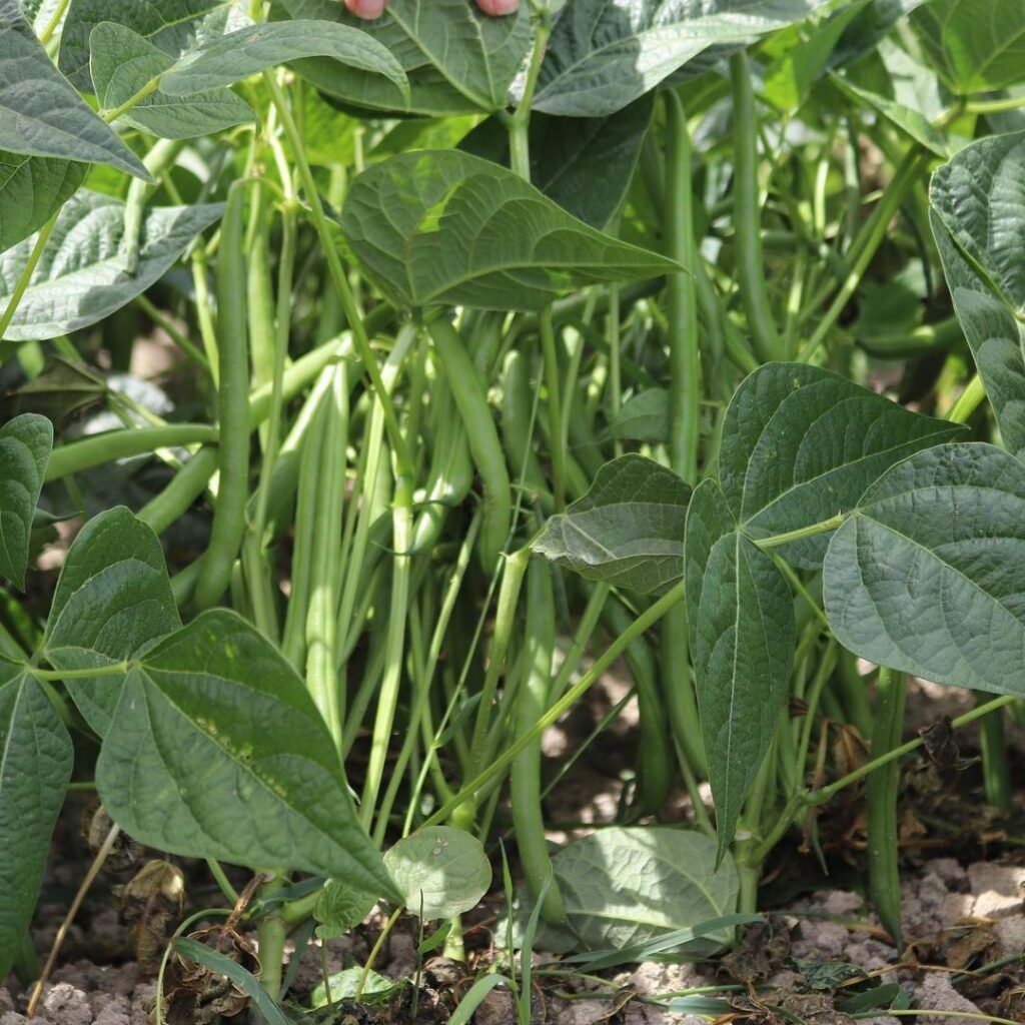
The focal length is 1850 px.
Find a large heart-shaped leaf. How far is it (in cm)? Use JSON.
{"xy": [734, 648], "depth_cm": 50.2}
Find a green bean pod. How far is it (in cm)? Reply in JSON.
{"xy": [229, 402], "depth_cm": 59.3}
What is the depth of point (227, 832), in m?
0.452
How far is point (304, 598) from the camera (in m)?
0.569
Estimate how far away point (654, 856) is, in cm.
58.1
